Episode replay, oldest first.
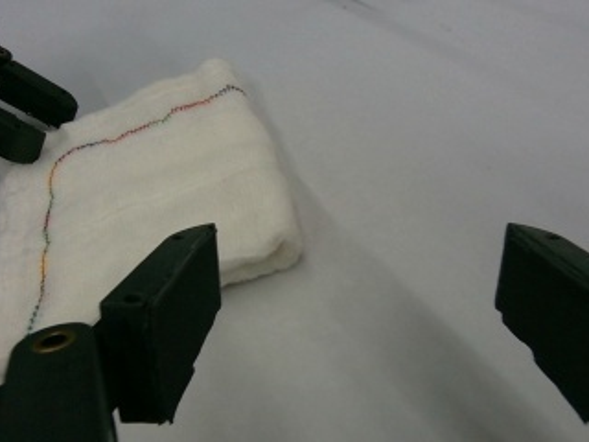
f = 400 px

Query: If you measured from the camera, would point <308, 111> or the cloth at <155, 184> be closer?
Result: cloth at <155, 184>
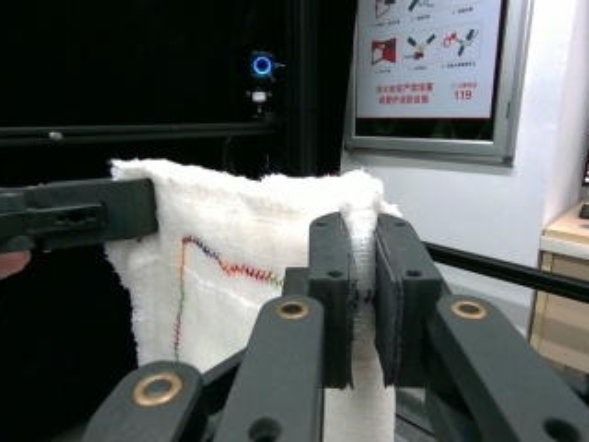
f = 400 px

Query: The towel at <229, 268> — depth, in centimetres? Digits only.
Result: 16.2
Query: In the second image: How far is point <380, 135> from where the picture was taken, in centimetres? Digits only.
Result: 143.3
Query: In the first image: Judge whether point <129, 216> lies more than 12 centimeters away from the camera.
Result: yes
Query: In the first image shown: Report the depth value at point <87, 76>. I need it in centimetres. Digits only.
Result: 29.3
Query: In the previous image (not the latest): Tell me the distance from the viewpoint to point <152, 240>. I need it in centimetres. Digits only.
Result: 16.6
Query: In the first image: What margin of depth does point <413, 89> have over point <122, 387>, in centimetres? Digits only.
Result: 14.4
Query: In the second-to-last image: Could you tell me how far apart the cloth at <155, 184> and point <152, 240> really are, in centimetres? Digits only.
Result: 3.3
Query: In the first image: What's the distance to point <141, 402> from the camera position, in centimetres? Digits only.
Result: 7.1
